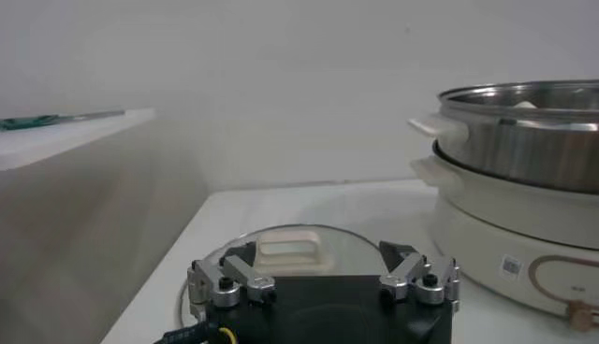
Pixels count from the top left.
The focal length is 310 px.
Depth-wise, how much farther is pixel (x=19, y=204) than the lid @ (x=299, y=246)? In meters, please.
0.363

Give the 3D distance separating the steamer @ (x=524, y=150) and the lid @ (x=299, y=246). In meters, please.
0.261

If I'm looking through this camera, how far away is the steamer @ (x=524, y=150)? In meters, please.
0.283

